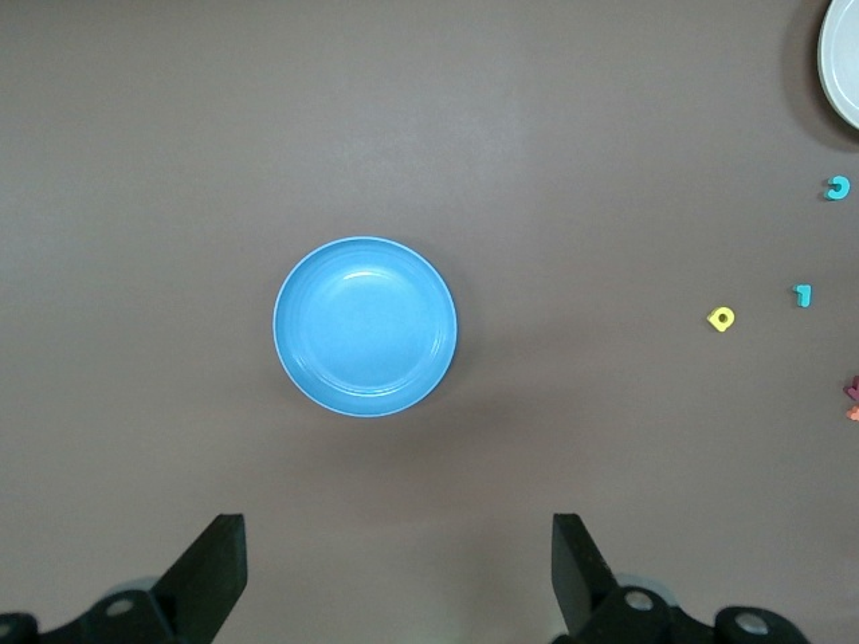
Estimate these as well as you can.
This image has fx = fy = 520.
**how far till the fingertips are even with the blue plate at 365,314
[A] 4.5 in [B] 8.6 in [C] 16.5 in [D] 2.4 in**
C

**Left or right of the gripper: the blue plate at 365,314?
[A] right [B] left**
B

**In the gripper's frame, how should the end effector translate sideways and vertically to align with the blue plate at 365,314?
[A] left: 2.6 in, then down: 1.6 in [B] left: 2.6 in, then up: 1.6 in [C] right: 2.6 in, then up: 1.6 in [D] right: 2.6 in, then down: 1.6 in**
B

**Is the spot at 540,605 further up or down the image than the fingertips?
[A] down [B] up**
A

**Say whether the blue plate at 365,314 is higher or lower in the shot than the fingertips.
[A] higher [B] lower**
A

